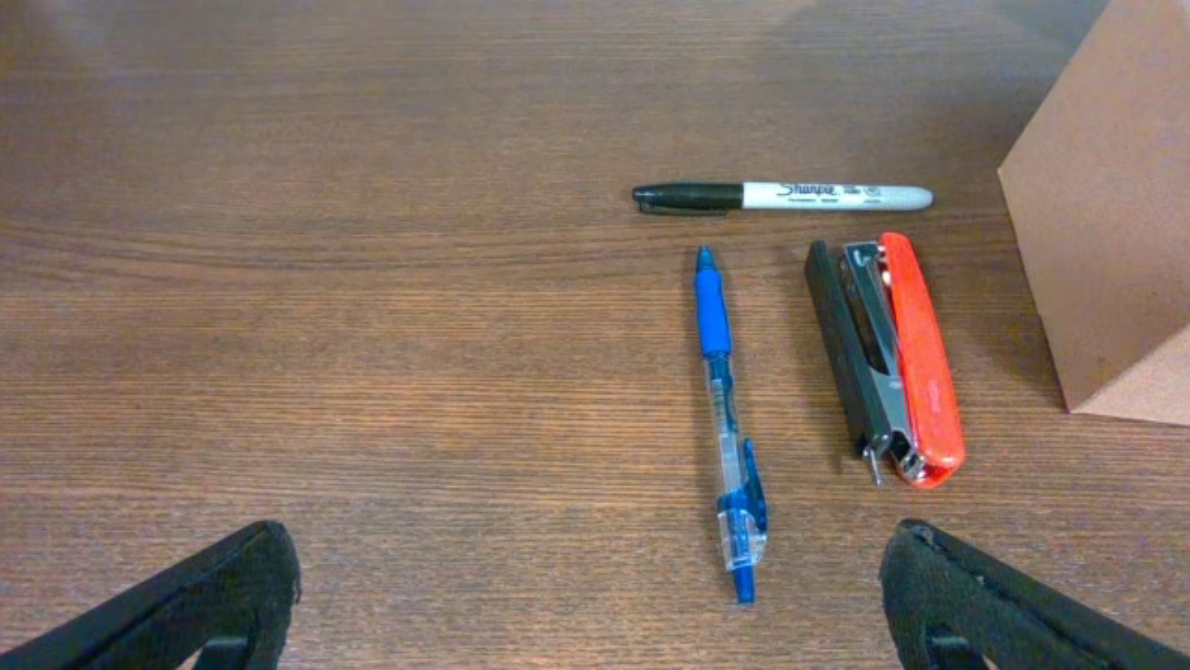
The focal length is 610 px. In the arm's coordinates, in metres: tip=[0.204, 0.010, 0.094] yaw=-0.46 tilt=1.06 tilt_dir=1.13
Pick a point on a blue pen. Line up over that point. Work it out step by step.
Blue pen: at (740, 494)
Spot straight below the gripper: (609, 648)
Gap right in the image ≈ 0.045 m
Gap up in the image ≈ 0.045 m
Image right, in the arm's axes = (cos(yaw), sin(yaw)) = (cos(-0.46), sin(-0.46)) = (0.896, -0.444)
Image up, in the arm's axes = (-sin(yaw), cos(yaw)) = (0.444, 0.896)
Move = gap right * image right + gap up * image up = 0.045 * (0.896, -0.444) + 0.045 * (0.444, 0.896) = (0.060, 0.020) m
Target = tip + move = (0.204, 0.010) + (0.060, 0.020) = (0.264, 0.030) m
Length of the move = sqrt(0.060^2 + 0.020^2) = 0.063 m
Already lined up (within 0.02 m)? 0.063 >= 0.02, so no
